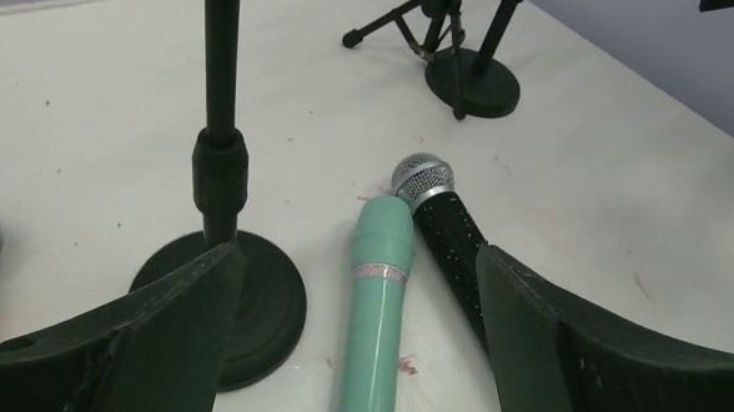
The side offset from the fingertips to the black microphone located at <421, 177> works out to thirty-nine millimetres right.
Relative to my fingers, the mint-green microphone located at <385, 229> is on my right.
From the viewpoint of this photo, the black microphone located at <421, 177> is three hundred seventy-five millimetres away.
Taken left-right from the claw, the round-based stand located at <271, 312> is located sixty-two millimetres left.
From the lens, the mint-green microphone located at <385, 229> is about three hundred thirty-six millimetres away.
